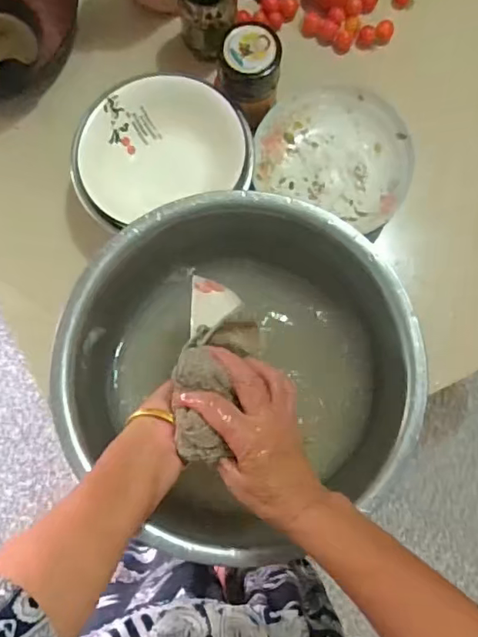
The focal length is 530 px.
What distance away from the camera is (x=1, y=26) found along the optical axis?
0.537 metres

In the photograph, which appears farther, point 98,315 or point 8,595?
point 98,315

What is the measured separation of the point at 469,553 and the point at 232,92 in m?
1.023

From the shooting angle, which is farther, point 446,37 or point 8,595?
point 446,37

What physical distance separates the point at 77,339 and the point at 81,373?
0.038m

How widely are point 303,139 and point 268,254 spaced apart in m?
0.132

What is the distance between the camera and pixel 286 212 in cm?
52.1

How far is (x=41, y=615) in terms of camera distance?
285 millimetres

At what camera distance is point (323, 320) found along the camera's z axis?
58.0 centimetres

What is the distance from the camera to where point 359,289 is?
21.34 inches

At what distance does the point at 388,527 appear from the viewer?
110.7cm

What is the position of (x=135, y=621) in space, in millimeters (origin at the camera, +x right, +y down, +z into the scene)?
(-84, 248, 405)

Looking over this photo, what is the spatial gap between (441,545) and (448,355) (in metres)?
0.676

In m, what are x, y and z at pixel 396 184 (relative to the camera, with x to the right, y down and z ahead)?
(0.172, -0.145, 0.603)

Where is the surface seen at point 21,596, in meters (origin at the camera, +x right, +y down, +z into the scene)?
(-0.125, 0.160, 0.285)

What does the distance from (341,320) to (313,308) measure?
0.034 m

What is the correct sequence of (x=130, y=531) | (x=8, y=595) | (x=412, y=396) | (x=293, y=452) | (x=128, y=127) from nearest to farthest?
(x=8, y=595)
(x=130, y=531)
(x=293, y=452)
(x=412, y=396)
(x=128, y=127)

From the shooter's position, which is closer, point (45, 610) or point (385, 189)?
point (45, 610)

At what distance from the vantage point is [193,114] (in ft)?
1.948

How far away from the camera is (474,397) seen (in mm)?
1160

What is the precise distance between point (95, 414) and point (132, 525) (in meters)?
0.206

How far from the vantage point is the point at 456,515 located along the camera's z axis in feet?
3.652

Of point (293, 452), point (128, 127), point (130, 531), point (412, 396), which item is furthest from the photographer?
point (128, 127)
